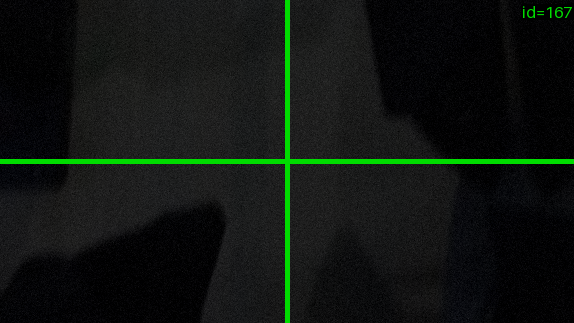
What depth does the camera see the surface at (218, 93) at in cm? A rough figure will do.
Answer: 37
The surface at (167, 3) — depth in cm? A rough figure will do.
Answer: 39
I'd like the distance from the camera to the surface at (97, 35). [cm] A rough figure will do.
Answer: 41
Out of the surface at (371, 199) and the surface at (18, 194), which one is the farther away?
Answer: surface at (18, 194)
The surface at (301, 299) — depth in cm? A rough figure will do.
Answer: 33
